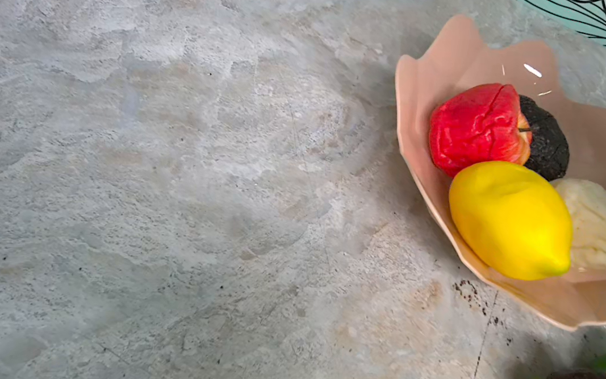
1. What distance separates the surface at x=87, y=139 from the camera?
[A] 0.25 m
[B] 0.42 m
[A]
2. How far is the surface at x=358, y=346 from where the picture was taken?
[A] 0.34 m
[B] 0.23 m
[B]
3. Does the surface at x=463, y=269 lie farther from the camera than the surface at x=11, y=255?
[A] Yes
[B] No
[A]
4. I'm trying to figure out how much farther back the surface at x=309, y=75 is than the surface at x=65, y=57. Any idea?
[A] 0.08 m
[B] 0.06 m
[B]
5. Depth of the surface at x=12, y=141 from the viewer?
[A] 0.23 m
[B] 0.47 m
[A]
6. how far is the surface at x=87, y=139 from the surface at x=358, y=346 in real life
[A] 0.10 m
[B] 0.05 m
[C] 0.20 m
[D] 0.40 m
[C]
